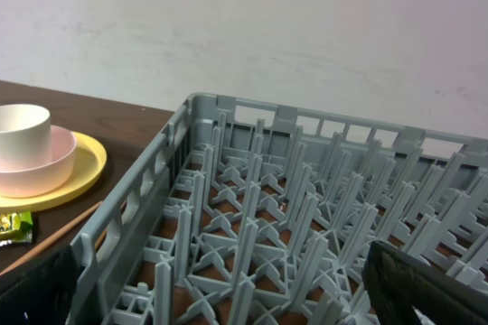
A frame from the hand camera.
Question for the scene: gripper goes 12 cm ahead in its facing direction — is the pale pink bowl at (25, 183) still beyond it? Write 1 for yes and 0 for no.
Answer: 1
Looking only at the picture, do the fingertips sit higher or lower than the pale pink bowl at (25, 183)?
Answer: lower
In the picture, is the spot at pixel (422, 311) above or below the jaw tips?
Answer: below
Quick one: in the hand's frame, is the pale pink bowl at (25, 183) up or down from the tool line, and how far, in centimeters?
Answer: 8.7 down
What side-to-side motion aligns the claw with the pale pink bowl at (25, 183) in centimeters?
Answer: 21.3 to the left
